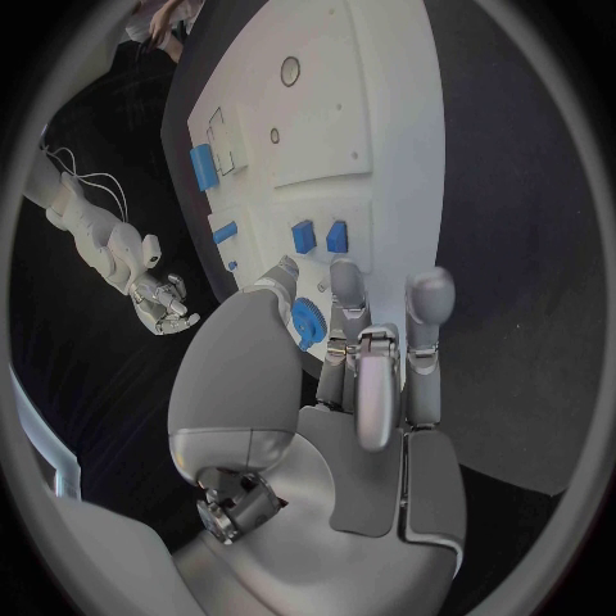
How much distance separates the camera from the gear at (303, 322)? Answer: ~23.1 centimeters.
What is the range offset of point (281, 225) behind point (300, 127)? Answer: ~7.0 centimeters.
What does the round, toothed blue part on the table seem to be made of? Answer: Plastic
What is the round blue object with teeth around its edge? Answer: A gear
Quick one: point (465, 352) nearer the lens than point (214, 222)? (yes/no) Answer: Yes.
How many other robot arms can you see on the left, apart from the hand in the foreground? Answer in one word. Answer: One
